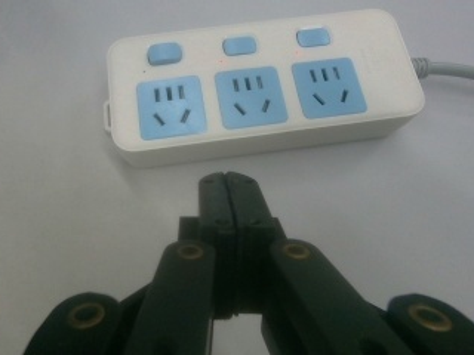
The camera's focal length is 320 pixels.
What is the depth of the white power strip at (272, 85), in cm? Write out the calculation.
Physical size: about 16.8 cm
Edge pixels: (106, 106), (411, 68)
Size in pixels = sqrt((411 - 106)^2 + (106 - 68)^2) = 307 px
Distance = focal length * physical size / size in pixels = 320 * 16.8 / 307 = 17.5 cm
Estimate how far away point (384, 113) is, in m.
0.167
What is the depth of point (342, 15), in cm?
18.5
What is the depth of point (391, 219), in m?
0.183
